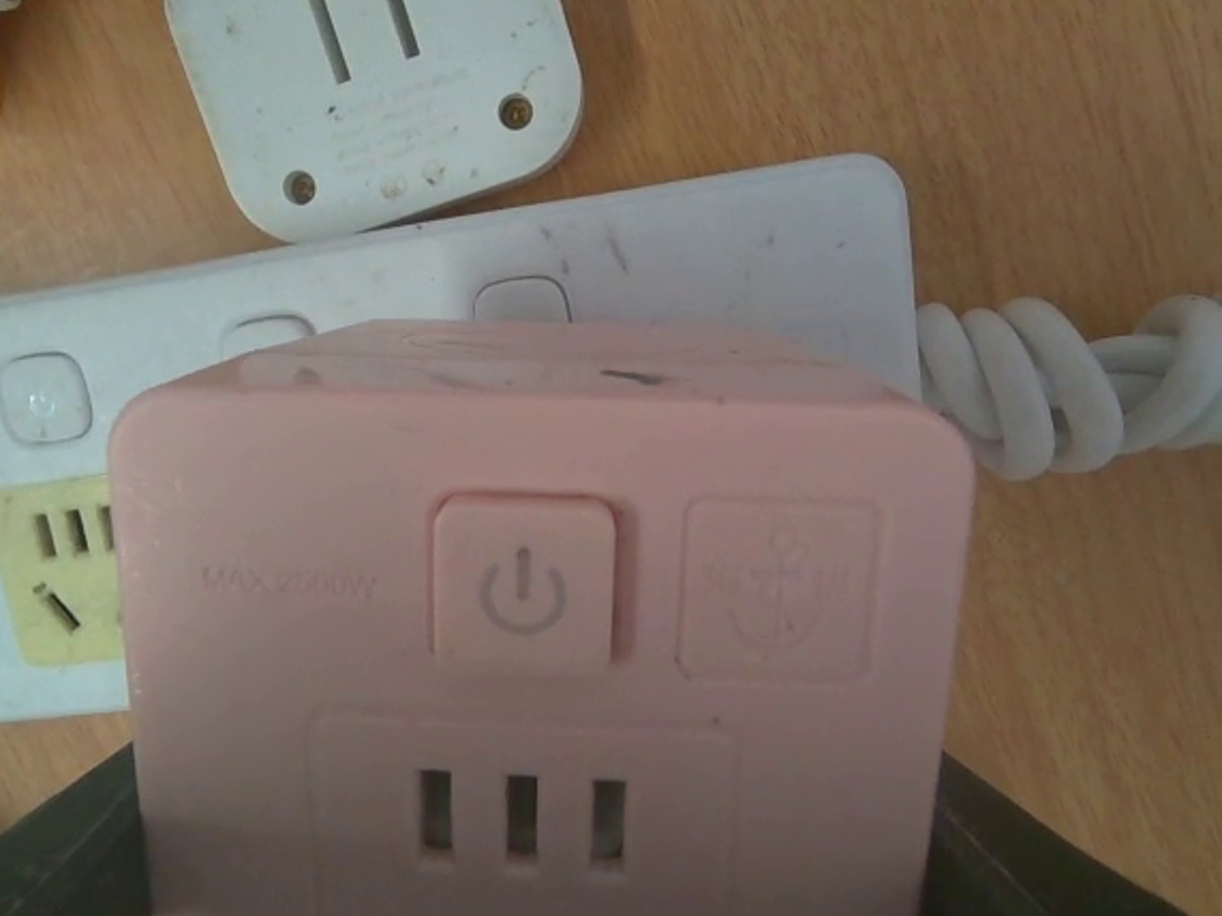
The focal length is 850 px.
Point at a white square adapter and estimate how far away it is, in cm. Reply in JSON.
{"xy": [382, 73], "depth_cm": 14.1}
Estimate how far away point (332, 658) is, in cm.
6.1
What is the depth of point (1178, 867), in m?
0.17
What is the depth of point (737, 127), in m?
0.15
